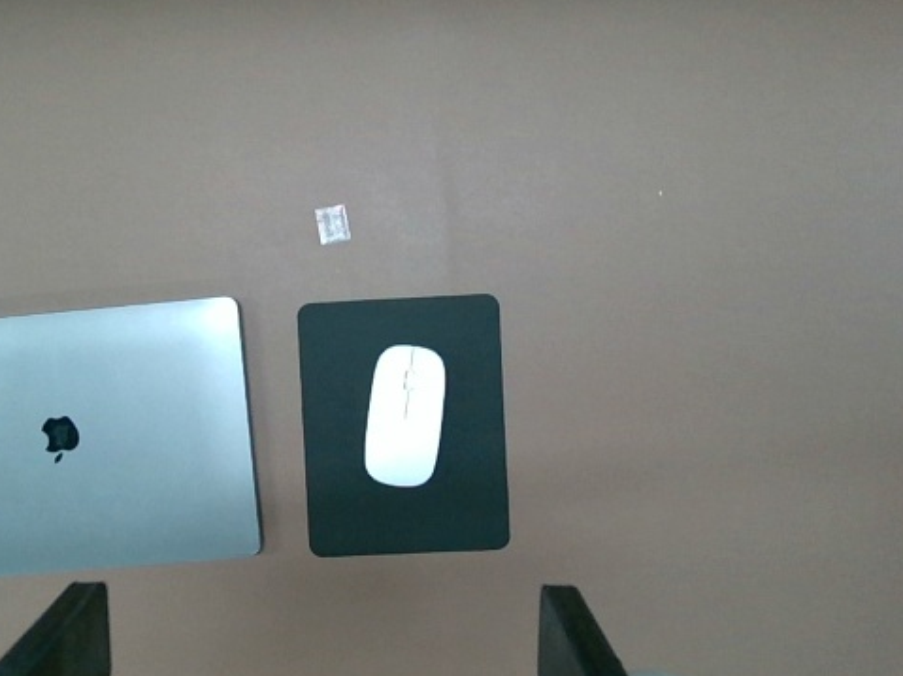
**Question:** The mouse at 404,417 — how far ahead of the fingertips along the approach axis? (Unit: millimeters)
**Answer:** 408

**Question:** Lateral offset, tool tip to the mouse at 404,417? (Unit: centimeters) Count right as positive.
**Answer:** 4

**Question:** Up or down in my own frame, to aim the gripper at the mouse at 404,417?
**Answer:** down

